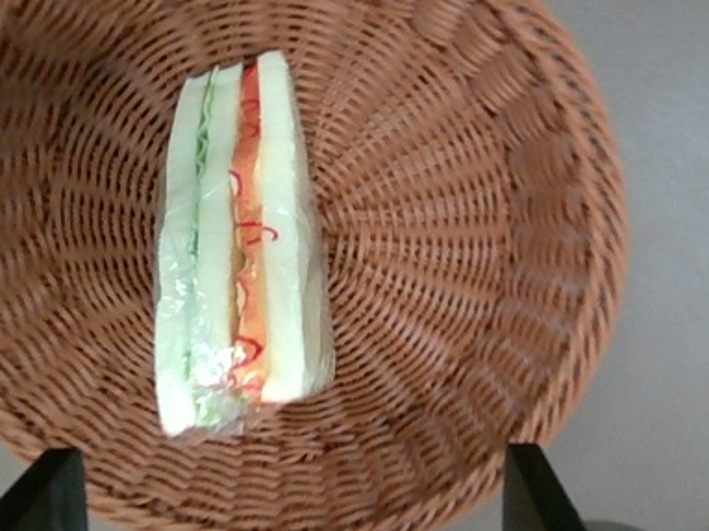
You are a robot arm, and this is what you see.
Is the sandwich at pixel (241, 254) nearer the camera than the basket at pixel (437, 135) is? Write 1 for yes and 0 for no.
1

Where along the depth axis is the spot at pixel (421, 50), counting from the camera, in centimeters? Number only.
30.8

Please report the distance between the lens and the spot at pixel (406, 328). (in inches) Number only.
13.4

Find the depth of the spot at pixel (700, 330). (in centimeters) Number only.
35.5

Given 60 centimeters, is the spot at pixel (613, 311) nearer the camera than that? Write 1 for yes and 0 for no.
1

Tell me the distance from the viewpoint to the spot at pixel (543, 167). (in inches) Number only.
11.8

